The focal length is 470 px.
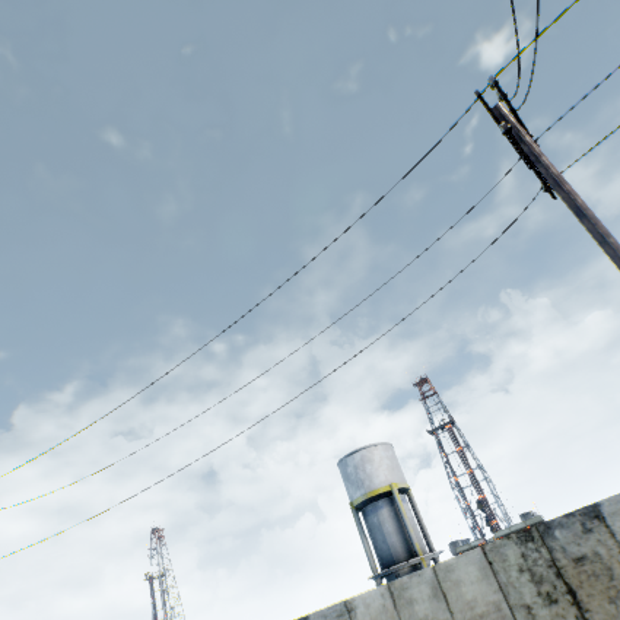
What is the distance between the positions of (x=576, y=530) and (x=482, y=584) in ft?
7.48

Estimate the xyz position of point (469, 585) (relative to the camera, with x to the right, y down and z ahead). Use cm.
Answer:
(348, 604, 936)

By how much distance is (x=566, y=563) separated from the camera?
8.63 metres

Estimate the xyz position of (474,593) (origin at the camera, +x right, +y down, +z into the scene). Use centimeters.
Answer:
(357, 614, 925)

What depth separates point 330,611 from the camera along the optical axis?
10.7 metres

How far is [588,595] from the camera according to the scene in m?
8.25

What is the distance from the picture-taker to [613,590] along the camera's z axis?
8.09m

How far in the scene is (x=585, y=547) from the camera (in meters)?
8.58

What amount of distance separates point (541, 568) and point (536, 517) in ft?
211

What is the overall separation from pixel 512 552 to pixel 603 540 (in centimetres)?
174

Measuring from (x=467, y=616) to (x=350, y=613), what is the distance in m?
2.81

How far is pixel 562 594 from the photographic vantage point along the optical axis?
846cm

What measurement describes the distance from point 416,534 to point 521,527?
147 feet

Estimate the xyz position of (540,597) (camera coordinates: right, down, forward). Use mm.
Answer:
(4684, 5852, 8626)

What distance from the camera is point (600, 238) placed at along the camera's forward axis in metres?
6.61

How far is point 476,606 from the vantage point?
30.0ft

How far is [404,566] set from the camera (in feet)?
85.1
